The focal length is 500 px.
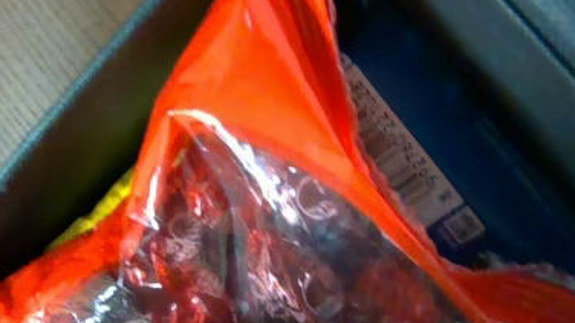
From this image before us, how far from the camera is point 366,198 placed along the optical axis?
0.087 meters

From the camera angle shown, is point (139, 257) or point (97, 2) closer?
point (139, 257)

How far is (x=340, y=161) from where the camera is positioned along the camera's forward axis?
0.284 ft

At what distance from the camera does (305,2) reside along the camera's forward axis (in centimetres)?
8.9

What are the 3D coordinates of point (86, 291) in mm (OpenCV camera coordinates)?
(-41, 27, 96)

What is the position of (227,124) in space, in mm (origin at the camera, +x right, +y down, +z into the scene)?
(-11, -6, 89)

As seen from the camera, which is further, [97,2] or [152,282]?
[97,2]

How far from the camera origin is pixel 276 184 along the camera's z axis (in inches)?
3.52

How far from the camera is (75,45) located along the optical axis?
0.165 m

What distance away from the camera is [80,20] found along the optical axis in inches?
6.46

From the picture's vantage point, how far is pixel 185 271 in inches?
3.57

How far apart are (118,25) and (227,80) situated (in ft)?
0.298

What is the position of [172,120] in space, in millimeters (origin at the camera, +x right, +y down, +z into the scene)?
(-22, -8, 91)

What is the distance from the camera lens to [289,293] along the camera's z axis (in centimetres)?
9.0

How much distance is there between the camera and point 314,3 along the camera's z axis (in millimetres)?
89

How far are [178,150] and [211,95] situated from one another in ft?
0.039

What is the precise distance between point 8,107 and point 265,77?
5.11 inches

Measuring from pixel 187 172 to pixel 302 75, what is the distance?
27 mm
